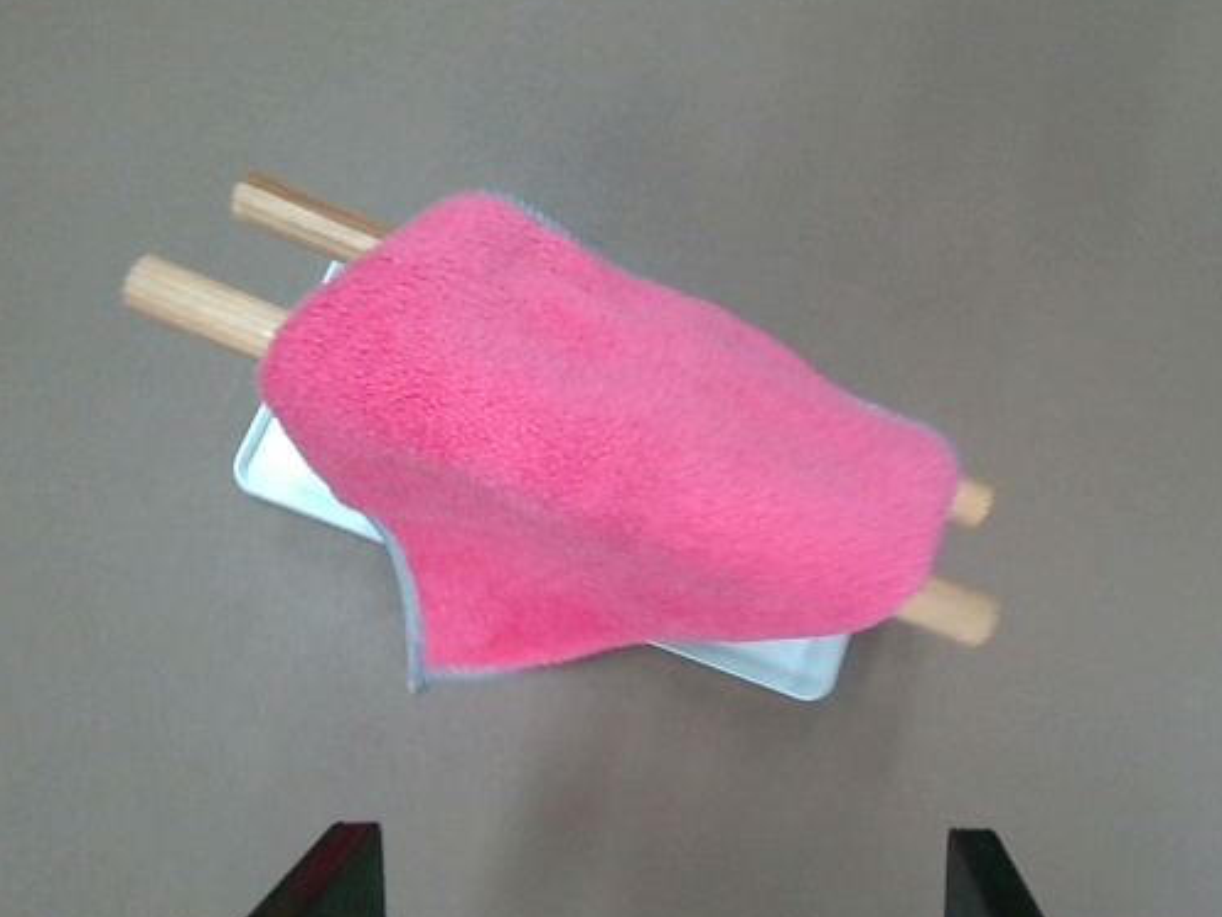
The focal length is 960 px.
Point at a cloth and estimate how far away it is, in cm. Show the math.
Position in the image: (596, 465)
Endpoints: (274, 339), (843, 630)
Size in the image = √((843 - 274)² + (630 - 339)²) = 639 px
Actual size ≈ 16.0 cm
Distance = focal length · actual size / size in the image = 960 · 16.0 / 639 = 24.0 cm
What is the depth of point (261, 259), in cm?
36.3
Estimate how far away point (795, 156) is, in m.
0.412
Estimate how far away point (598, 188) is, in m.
0.392
